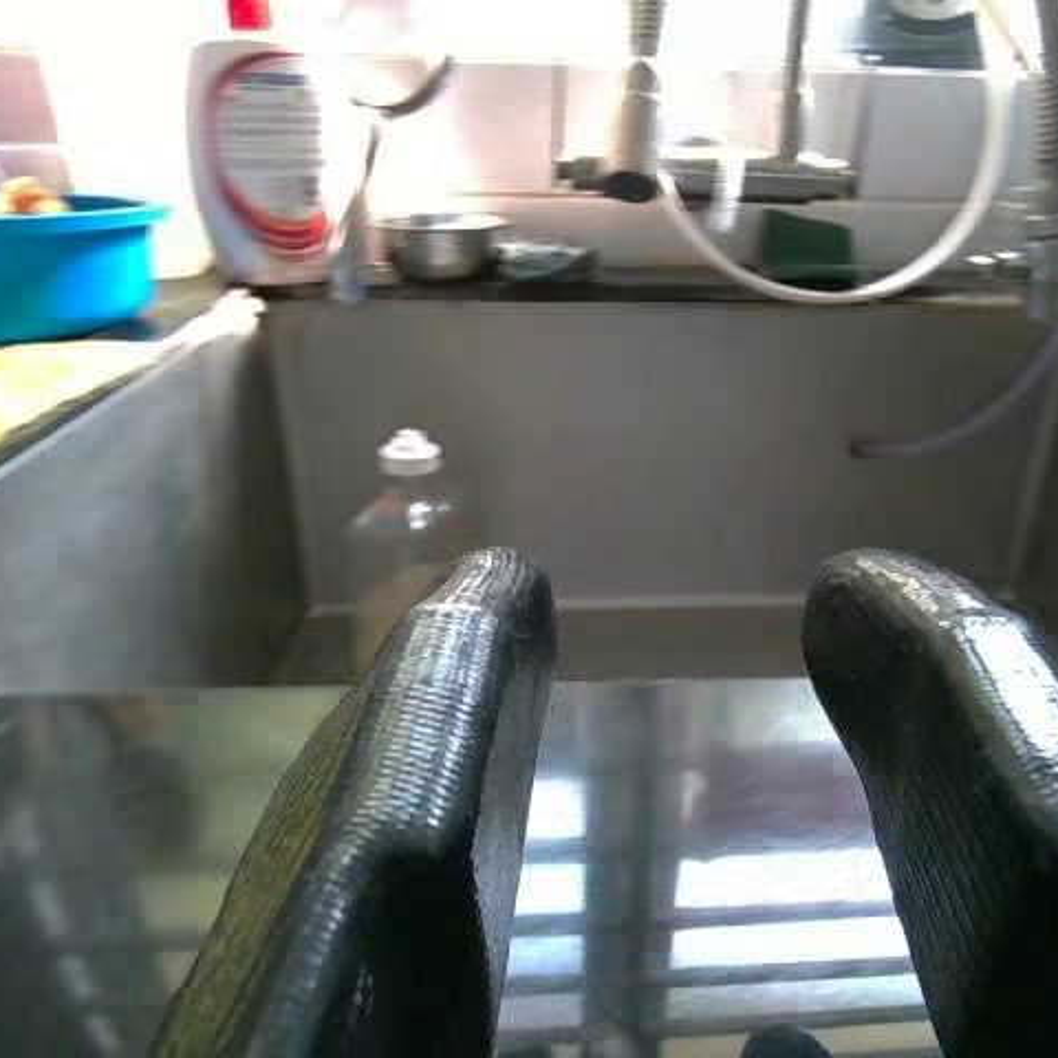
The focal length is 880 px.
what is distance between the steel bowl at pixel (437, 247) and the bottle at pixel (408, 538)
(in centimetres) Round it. 18 centimetres
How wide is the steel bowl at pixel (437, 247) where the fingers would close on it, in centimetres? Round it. 4 centimetres
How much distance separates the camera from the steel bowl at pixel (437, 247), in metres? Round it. 0.53 metres
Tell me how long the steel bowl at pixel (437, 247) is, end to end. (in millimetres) 65 millimetres
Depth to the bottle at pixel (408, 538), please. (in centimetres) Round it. 48 centimetres
